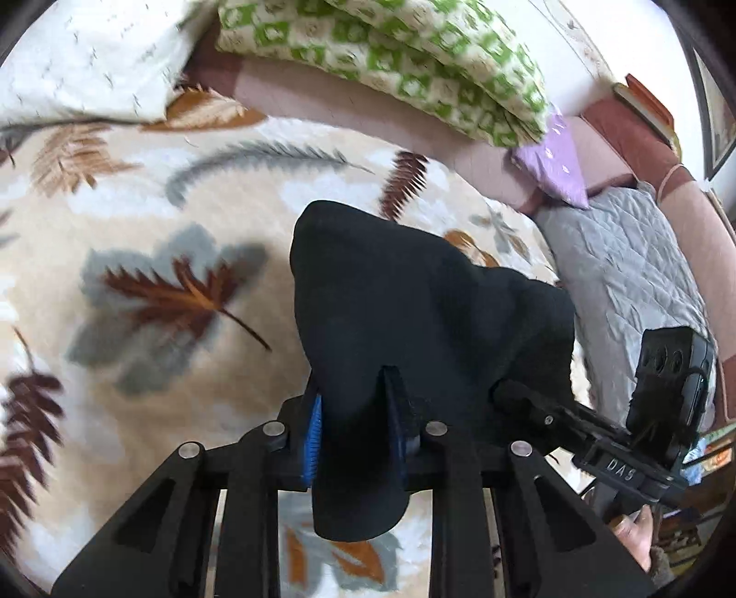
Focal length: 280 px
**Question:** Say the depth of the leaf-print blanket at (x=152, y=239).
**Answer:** Its depth is about 18.1 centimeters.

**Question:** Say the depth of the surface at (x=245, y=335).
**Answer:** Its depth is about 18.7 centimeters.

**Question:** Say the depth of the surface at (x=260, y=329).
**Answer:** Its depth is about 19.3 centimeters.

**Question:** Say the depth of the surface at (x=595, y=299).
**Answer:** Its depth is about 41.5 centimeters.

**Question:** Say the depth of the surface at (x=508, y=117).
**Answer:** Its depth is about 31.5 centimeters.

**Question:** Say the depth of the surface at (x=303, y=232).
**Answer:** Its depth is about 14.2 centimeters.

